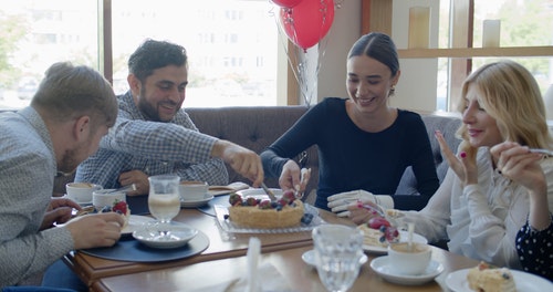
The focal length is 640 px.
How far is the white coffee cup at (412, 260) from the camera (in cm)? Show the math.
Edges: (388, 255), (431, 255)
Real size across the line of sight ≈ 9.2 cm
Size in the image = 431 - 388 = 43 px
Distance = focal length * real size / size in the image = 640 * 9.2 / 43 = 136.9 cm
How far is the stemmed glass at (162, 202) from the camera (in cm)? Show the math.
Edges: (164, 174), (164, 223)
Real size across the line of sight ≈ 12.8 cm
Size in the image = 223 - 174 = 49 px
Distance = focal length * real size / size in the image = 640 * 12.8 / 49 = 167.2 cm
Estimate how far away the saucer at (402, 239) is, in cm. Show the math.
Edges: (363, 250), (422, 235)
Real size across the line of sight ≈ 15.3 cm
Size in the image = sqrt((422 - 363)^2 + (250 - 235)^2) = 61 px
Distance = focal length * real size / size in the image = 640 * 15.3 / 61 = 160.5 cm
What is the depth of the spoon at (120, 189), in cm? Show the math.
Edges: (106, 193), (136, 185)
Real size across the line of sight ≈ 10.9 cm
Size in the image = sqrt((136 - 106)^2 + (193 - 185)^2) = 31 px
Distance = focal length * real size / size in the image = 640 * 10.9 / 31 = 225.0 cm
